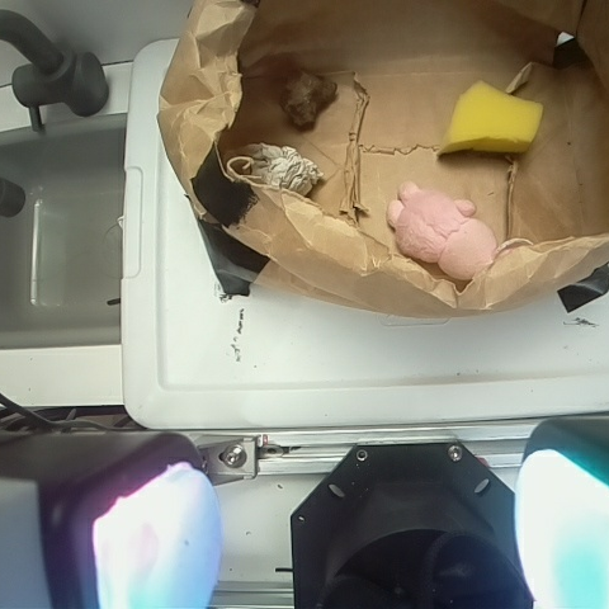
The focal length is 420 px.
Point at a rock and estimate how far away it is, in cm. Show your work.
Location: (307, 97)
Edge pixels: (289, 118), (322, 76)
Size in the image = √((322 - 289)² + (118 - 76)²) = 53 px
Physical size ≈ 3.6 cm
Depth = focal length × physical size / size in the image = 420 × 3.6 / 53 = 28.5 cm
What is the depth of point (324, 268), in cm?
17.5
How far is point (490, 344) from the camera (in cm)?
27.6
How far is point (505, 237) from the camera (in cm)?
28.2
